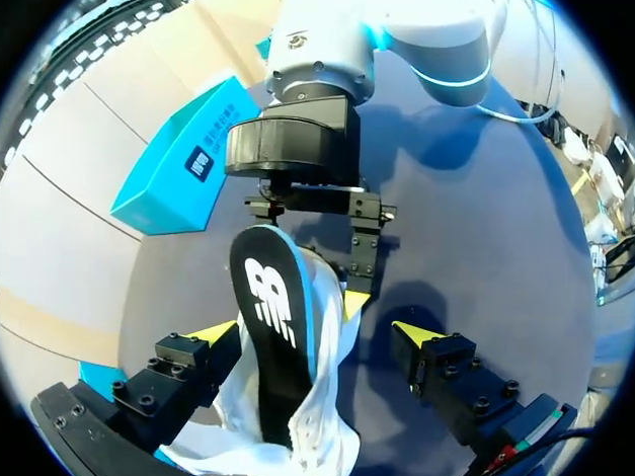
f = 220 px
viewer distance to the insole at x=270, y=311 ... 12.8 centimetres
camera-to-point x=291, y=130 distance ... 9.4 centimetres
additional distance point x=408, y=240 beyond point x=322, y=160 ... 11.6 centimetres
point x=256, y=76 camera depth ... 189.7 centimetres
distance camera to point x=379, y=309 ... 20.2 centimetres
